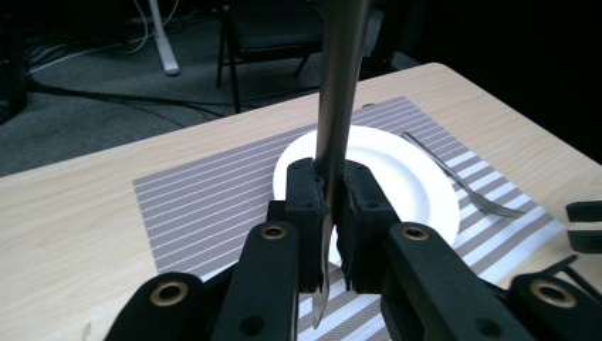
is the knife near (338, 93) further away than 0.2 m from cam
no
